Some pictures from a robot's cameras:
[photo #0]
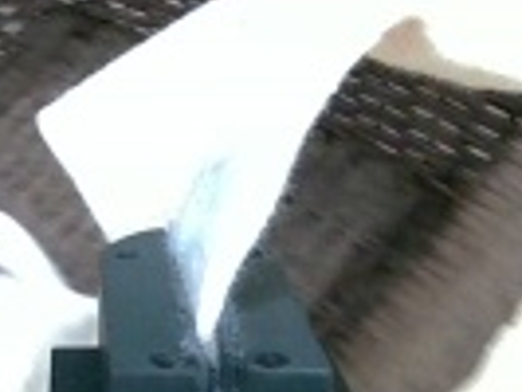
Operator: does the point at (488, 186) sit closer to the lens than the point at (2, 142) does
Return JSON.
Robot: {"answer": true}
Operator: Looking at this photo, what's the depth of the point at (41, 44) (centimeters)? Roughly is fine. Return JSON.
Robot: {"answer_cm": 40}
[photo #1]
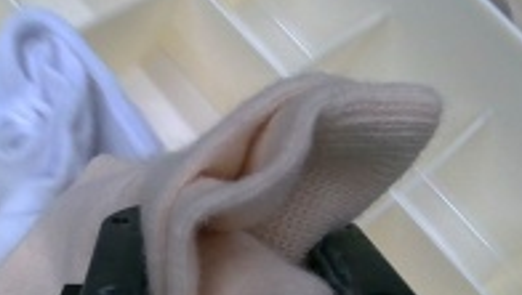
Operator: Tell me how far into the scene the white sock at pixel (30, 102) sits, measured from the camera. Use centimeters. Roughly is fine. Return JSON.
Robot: {"answer_cm": 16}
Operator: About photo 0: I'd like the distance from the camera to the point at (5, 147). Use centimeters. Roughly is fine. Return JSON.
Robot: {"answer_cm": 37}
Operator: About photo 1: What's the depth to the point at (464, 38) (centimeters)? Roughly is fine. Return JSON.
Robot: {"answer_cm": 24}
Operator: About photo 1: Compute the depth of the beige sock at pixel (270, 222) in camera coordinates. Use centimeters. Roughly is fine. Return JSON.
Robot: {"answer_cm": 9}
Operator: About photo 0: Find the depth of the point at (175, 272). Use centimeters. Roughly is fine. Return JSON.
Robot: {"answer_cm": 10}
